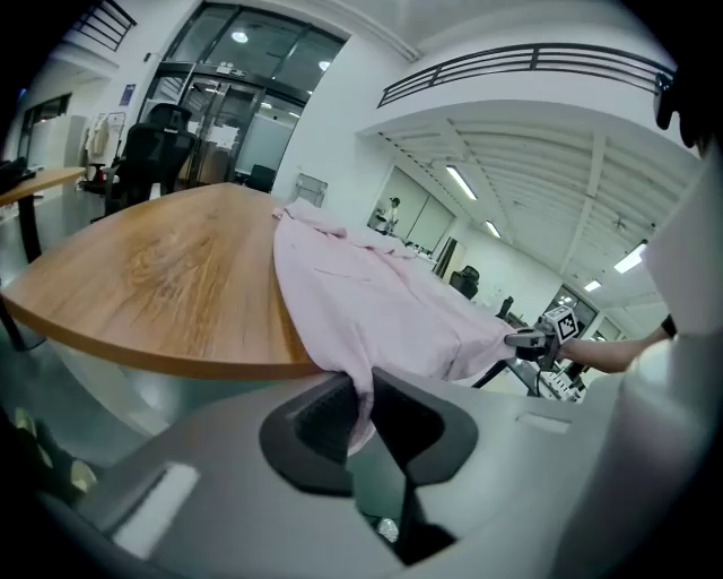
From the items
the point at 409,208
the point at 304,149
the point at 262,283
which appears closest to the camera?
the point at 262,283

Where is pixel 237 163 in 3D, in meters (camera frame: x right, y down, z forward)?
(-2.525, -2.554, 2.624)

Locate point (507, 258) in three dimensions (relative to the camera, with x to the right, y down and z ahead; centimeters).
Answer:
(513.6, -97.7, 479.9)

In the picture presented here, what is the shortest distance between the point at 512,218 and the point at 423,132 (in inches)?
123.61

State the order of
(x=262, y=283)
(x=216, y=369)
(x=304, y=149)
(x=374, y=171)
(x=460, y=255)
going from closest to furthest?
(x=216, y=369) < (x=262, y=283) < (x=304, y=149) < (x=374, y=171) < (x=460, y=255)

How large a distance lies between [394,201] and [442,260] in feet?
10.720

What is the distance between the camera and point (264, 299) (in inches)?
6.33

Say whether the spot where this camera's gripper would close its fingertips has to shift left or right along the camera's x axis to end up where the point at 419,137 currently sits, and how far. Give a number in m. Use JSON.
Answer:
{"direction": "right", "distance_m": 1.123}

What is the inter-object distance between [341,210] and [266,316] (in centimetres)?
415.4

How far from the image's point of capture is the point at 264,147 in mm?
2688

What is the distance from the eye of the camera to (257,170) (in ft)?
9.038

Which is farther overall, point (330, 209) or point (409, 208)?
point (409, 208)

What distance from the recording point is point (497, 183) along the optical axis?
96.22 inches

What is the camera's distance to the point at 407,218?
489.3cm

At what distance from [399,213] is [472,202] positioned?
223.4cm

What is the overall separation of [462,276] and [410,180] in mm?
3428

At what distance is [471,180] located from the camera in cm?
294.9

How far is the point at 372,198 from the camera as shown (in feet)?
13.191

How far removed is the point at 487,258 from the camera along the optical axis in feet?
17.576

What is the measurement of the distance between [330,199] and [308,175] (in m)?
0.705

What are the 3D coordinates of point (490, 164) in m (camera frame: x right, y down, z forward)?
(2.163, -2.017, 2.040)

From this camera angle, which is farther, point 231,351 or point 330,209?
point 330,209

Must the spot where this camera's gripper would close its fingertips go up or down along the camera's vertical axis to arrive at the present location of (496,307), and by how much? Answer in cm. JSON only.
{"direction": "down", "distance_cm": 64.8}

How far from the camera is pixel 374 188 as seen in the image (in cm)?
388.7

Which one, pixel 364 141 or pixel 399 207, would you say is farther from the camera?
pixel 399 207

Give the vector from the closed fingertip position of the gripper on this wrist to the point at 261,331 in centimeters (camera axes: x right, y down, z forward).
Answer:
(-9.0, -1.6, 1.8)

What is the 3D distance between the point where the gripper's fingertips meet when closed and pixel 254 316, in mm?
109
